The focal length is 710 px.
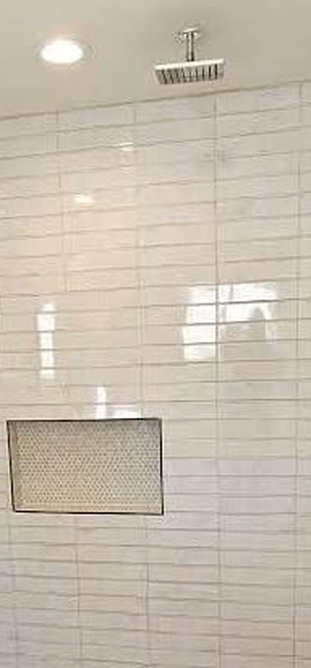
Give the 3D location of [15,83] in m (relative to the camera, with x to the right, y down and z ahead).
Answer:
(-0.47, -0.80, 2.49)

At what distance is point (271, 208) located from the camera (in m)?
2.66

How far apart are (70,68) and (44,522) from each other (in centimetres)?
165

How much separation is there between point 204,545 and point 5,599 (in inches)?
35.0

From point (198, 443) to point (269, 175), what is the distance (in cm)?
99

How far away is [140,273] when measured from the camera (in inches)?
108

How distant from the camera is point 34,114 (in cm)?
280

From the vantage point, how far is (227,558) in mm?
2671

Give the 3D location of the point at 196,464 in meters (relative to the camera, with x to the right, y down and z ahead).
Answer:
(0.16, 0.51, 2.69)

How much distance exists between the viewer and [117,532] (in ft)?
8.99

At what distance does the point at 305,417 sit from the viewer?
2629 millimetres

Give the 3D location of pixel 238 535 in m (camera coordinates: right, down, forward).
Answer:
(0.32, 0.79, 2.66)

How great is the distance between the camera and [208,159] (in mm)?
2699

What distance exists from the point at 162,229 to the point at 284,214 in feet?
1.42

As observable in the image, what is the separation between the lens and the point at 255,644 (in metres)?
2.66

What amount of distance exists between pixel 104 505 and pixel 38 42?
1652mm

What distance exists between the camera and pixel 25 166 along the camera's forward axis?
2810 millimetres

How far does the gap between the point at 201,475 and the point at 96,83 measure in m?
1.43
